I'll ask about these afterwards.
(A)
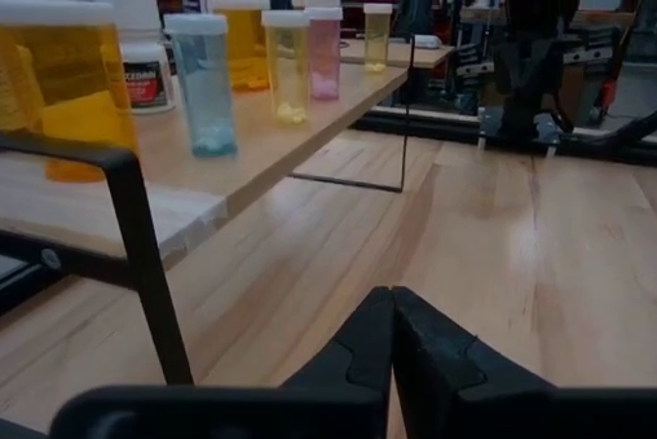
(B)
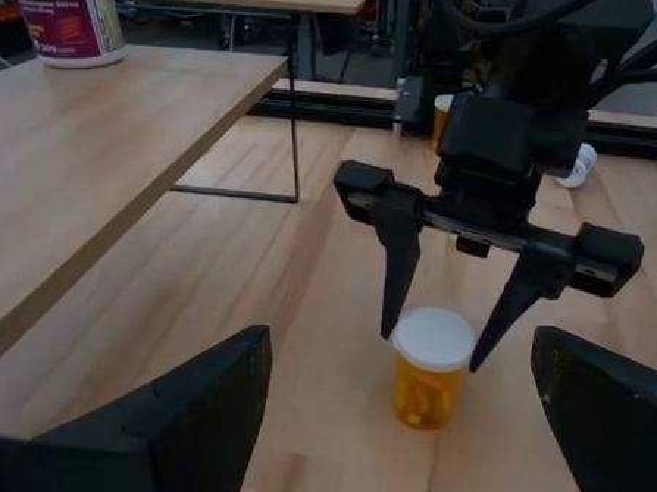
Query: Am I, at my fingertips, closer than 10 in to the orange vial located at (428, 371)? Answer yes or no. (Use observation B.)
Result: yes
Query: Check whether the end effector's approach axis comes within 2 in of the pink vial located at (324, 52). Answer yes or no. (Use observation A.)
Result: no
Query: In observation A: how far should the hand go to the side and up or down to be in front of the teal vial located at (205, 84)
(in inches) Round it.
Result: 3 in left, 2 in up
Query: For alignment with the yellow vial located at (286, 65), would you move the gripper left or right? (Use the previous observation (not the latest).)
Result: left
